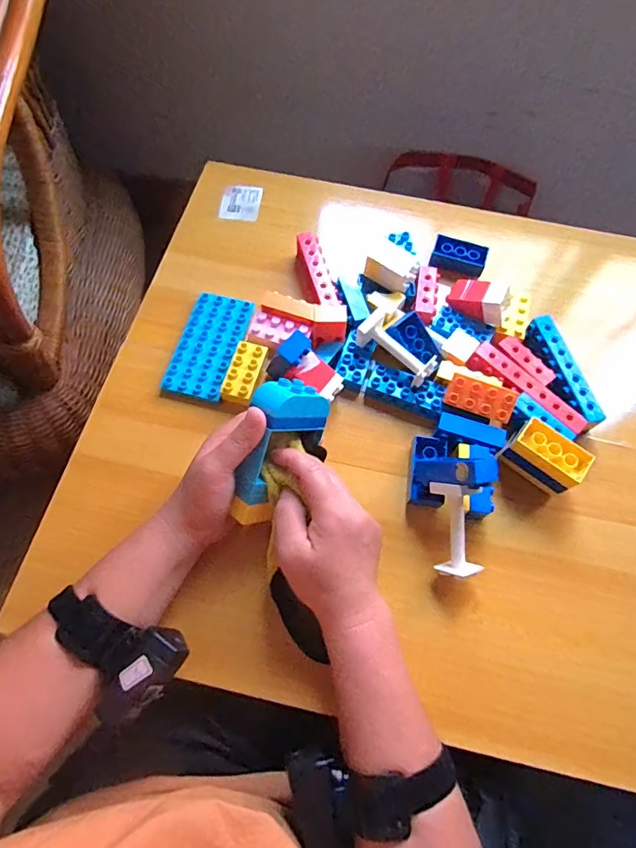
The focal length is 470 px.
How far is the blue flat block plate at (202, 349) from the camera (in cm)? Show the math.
Endpoints: (227, 297), (187, 398)
Physical size ≈ 11.7 cm
Apparent size = sqrt((227 - 187)^2 + (398 - 297)^2) = 109 px
Depth = focal length * physical size / apparent size = 470 * 11.7 / 109 = 50.4 cm
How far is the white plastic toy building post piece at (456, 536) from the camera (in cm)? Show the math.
Endpoints: (454, 485), (459, 579)
Physical size ≈ 8.1 cm
Apparent size = sqrt((459 - 454)^2 + (579 - 485)^2) = 94 px
Depth = focal length * physical size / apparent size = 470 * 8.1 / 94 = 40.5 cm
